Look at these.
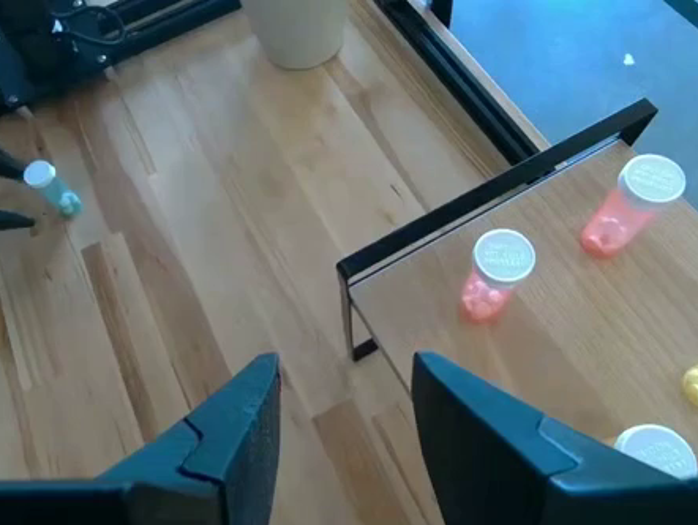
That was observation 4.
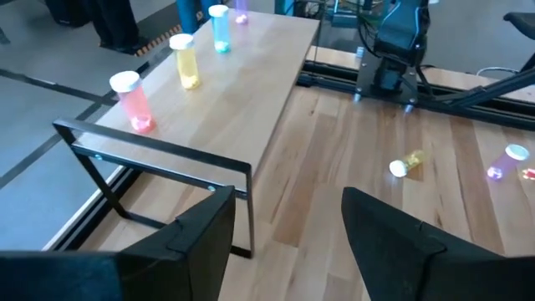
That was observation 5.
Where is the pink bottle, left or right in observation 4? Right.
